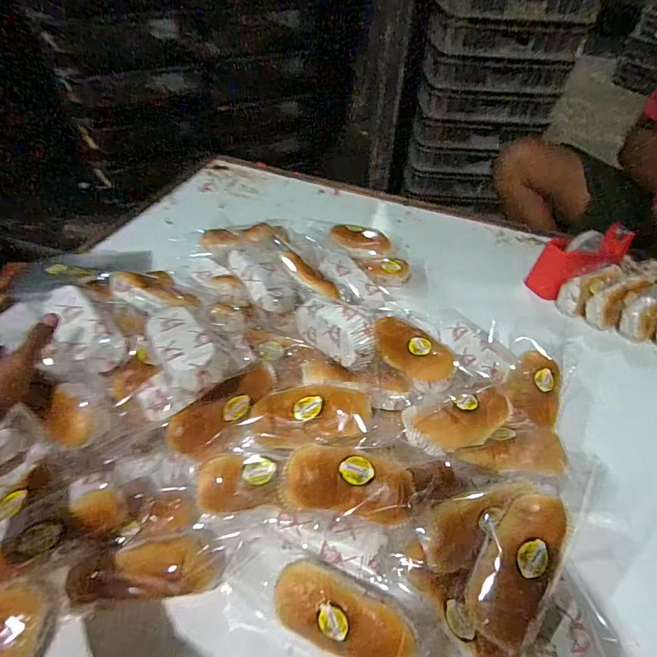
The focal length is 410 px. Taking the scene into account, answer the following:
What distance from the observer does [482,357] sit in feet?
1.88

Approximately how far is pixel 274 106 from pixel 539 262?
1.02m

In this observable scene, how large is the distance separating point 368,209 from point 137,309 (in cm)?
61.7

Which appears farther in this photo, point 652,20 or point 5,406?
point 652,20

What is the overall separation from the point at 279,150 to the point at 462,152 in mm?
623

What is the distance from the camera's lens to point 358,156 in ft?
4.76

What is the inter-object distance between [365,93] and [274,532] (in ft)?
4.36

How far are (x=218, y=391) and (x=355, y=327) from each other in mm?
177

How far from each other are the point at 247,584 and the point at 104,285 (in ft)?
1.47

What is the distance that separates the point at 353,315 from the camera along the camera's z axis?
0.50m

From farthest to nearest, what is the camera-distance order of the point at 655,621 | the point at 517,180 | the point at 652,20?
1. the point at 652,20
2. the point at 517,180
3. the point at 655,621

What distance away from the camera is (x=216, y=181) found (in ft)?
3.47

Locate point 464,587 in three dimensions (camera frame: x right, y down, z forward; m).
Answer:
(0.137, 0.262, 0.412)

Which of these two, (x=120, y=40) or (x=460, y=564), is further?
(x=120, y=40)

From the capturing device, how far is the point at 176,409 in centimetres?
45.7

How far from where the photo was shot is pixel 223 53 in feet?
4.05

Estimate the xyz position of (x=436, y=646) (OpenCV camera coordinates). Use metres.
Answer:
(0.112, 0.330, 0.423)

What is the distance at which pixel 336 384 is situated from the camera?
1.620 ft

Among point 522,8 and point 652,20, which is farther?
point 652,20

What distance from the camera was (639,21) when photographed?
198.2cm

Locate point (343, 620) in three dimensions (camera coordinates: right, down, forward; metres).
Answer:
(0.014, 0.281, 0.394)

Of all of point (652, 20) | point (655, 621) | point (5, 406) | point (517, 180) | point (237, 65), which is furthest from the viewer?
point (652, 20)

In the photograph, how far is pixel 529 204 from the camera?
1.01m
